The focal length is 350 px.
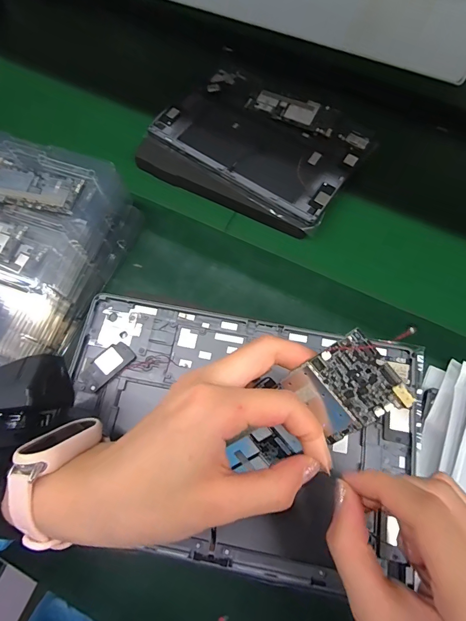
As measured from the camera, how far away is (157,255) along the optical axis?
41.5 cm

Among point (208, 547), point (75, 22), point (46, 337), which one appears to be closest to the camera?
point (208, 547)

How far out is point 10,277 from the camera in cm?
34.6

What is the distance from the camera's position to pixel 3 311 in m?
0.332

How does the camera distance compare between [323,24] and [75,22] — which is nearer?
[323,24]

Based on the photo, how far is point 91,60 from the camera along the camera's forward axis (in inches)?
29.74

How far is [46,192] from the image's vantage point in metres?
0.378

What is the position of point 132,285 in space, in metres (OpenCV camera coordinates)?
(-0.114, -0.029, 0.397)

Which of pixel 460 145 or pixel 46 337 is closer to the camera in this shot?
pixel 46 337

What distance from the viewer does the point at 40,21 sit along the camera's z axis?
67.2cm

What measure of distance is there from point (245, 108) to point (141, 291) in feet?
0.966

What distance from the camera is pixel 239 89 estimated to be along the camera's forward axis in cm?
49.2

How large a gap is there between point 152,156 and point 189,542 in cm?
42.4

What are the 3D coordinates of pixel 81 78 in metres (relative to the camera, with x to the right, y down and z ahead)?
(-0.331, -0.509, 0.765)

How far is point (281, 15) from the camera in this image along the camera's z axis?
461 millimetres

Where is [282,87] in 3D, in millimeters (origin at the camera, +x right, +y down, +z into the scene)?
(69, -309, 484)

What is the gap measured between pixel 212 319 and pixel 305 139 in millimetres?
313

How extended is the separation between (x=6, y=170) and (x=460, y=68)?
1.743 feet

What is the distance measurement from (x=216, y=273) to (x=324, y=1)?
1.193 feet

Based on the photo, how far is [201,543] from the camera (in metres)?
0.229

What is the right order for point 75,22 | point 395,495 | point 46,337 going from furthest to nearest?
1. point 75,22
2. point 46,337
3. point 395,495

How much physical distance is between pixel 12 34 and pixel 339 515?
0.925 m

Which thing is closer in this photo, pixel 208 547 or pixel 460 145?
pixel 208 547
